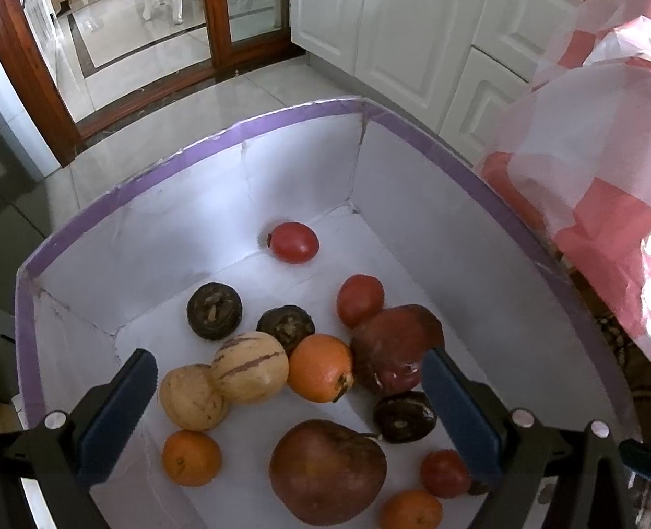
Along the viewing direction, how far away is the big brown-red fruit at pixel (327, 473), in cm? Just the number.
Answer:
13.7
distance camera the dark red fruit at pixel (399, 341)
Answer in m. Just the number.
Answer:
0.181
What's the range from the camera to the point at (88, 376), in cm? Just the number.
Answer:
14.5
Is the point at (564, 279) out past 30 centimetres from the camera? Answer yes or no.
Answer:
no
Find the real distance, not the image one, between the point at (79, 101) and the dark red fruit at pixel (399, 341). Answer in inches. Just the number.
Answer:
67.1
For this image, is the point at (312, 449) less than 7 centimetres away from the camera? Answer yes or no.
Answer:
no
